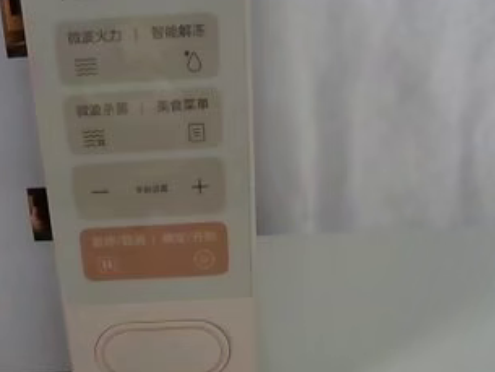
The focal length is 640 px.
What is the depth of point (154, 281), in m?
0.259
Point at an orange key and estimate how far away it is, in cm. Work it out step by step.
Pixel: (156, 255)
Opposite edges: (82, 256), (228, 247)
Span in pixels = √((228 − 82)² + (256 − 247)²) = 146 px
Physical span ≈ 5.8 cm
Distance from the camera = focal length × physical span / span in pixels = 640 × 5.8 / 146 = 25.4 cm
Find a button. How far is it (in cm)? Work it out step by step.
Pixel: (161, 350)
Opposite edges: (98, 355), (229, 348)
Span in pixels = √((229 − 98)² + (355 − 348)²) = 131 px
Physical span ≈ 5.6 cm
Distance from the camera = focal length × physical span / span in pixels = 640 × 5.6 / 131 = 27.4 cm
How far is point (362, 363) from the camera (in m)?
0.330
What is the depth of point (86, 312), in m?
0.264
